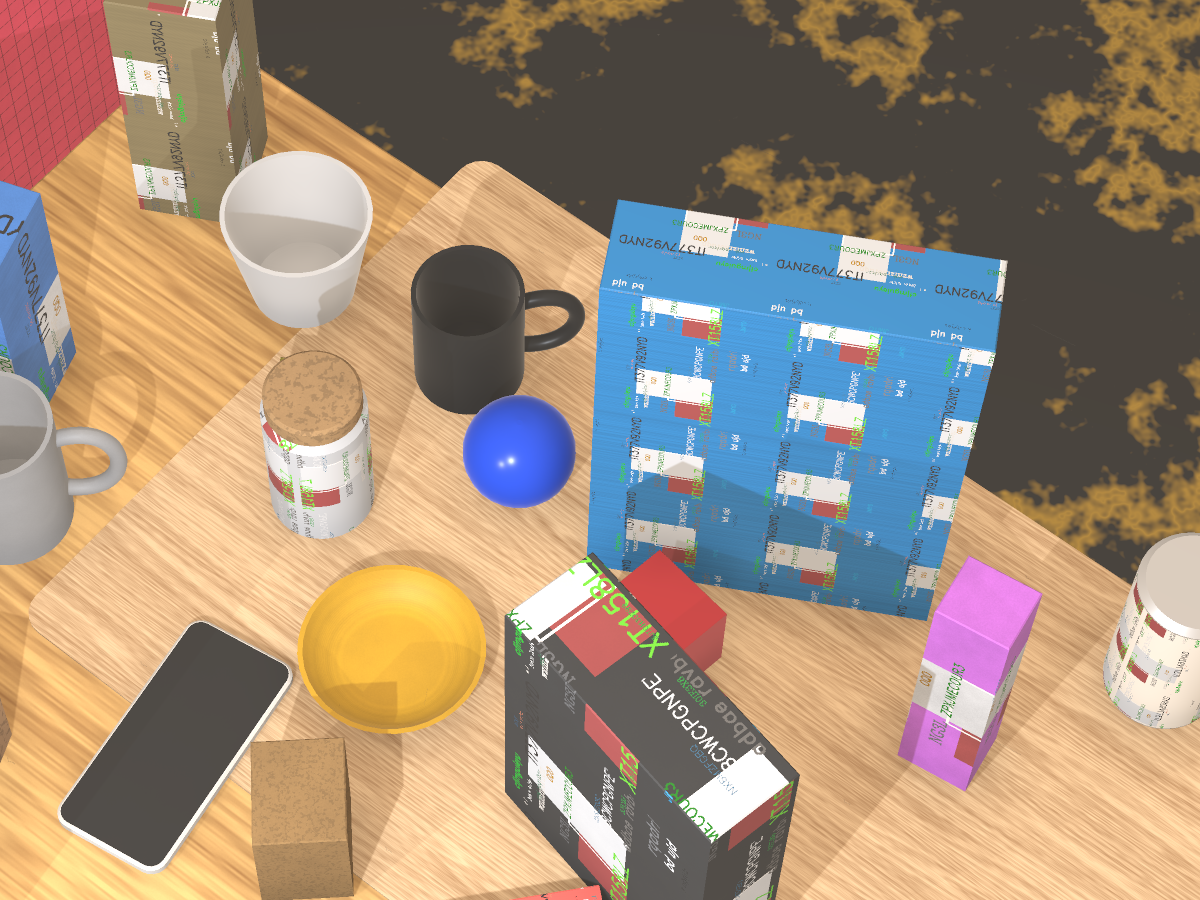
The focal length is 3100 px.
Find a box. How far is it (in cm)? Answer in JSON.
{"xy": [968, 672], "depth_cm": 164.5}
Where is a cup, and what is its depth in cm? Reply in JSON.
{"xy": [298, 234], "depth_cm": 192.4}
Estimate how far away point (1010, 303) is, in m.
2.67
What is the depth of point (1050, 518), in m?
2.57
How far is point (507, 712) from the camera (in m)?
1.66
